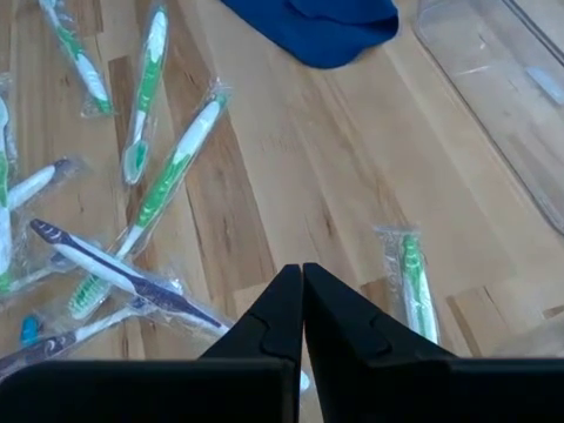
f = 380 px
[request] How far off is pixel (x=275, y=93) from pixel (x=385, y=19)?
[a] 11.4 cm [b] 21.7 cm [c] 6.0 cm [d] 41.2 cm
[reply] a
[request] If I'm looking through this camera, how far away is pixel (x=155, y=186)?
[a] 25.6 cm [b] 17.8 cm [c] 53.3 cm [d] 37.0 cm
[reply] a
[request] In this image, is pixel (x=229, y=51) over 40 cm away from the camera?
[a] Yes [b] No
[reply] b
